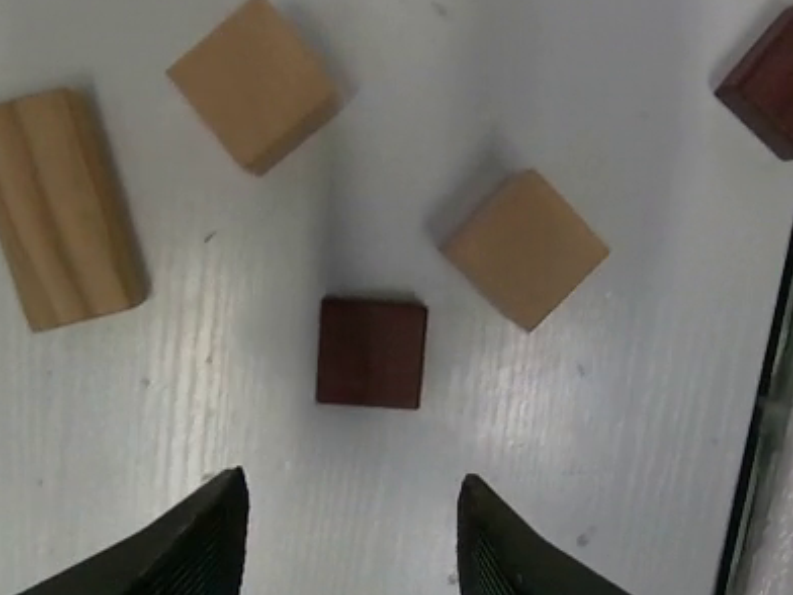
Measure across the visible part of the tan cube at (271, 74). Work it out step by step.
Real size ~ 3.0 cm
Edge pixels: (209, 126), (306, 46)
Apparent size = sqrt((306 - 209)**2 + (126 - 46)**2) = 126 px
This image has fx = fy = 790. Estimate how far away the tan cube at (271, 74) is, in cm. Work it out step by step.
Depth = focal length * real size / apparent size = 790 * 3.0 / 126 = 18.8 cm
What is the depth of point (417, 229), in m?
0.227
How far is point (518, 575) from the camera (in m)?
0.095
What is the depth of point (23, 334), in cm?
23.0
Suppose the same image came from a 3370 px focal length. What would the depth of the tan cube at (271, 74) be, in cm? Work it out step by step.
Depth = focal length * real size / apparent size = 3370 * 3.0 / 126 = 80.2 cm
